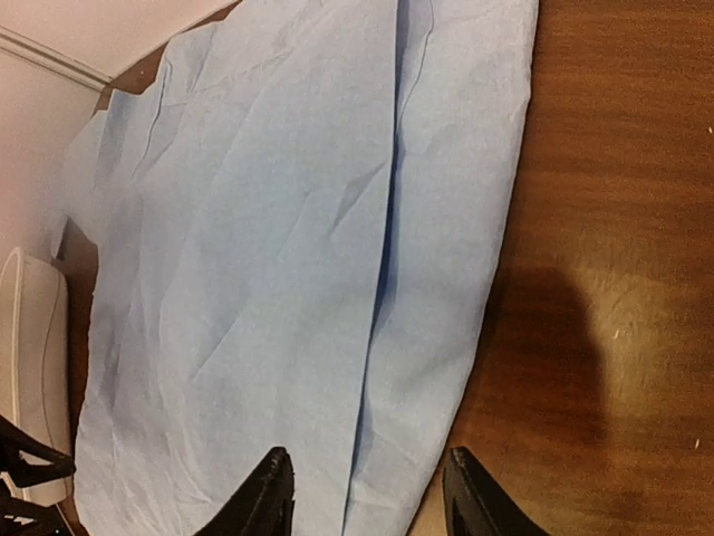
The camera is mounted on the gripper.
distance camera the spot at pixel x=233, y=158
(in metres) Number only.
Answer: 0.210
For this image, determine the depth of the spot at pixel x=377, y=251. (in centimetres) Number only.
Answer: 14.6
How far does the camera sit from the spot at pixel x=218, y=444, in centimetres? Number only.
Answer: 19.2
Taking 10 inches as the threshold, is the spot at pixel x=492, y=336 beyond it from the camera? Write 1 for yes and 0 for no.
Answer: 0
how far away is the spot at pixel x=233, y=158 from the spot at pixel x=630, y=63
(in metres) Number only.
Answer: 0.215
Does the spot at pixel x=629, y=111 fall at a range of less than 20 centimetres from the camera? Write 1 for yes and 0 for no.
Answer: 1
